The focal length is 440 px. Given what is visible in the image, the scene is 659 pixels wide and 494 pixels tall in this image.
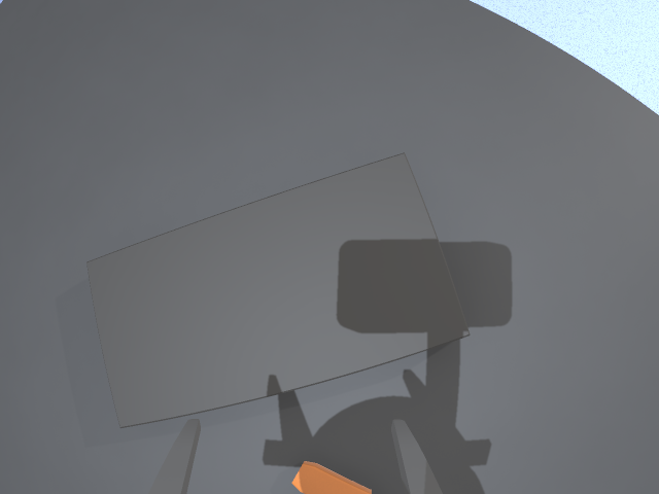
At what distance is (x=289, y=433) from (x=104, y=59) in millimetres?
288

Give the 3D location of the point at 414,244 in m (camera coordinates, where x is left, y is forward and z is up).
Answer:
(-0.041, 0.209, 0.001)

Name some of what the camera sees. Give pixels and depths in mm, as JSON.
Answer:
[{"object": "box", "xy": [275, 295], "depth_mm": 211}]

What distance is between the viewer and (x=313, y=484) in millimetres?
201

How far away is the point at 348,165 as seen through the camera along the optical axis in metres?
0.243

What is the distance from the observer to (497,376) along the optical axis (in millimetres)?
211

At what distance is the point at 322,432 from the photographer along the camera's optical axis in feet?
0.702

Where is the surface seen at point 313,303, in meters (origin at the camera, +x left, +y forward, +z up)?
(0.007, 0.208, -0.027)

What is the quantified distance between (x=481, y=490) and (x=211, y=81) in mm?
289

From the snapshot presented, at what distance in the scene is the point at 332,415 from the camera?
21.5 centimetres

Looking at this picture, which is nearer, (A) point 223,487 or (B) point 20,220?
(A) point 223,487

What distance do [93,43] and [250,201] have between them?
0.649ft

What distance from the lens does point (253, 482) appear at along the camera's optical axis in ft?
0.692

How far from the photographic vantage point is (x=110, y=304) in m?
0.218

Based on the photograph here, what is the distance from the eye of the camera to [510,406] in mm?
207

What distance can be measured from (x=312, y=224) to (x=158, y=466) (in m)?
0.162
